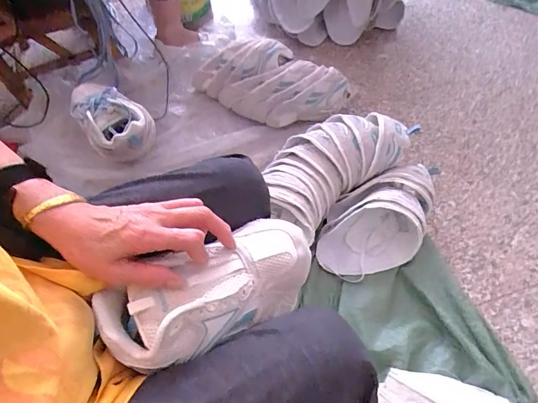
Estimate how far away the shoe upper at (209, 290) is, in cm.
37.8
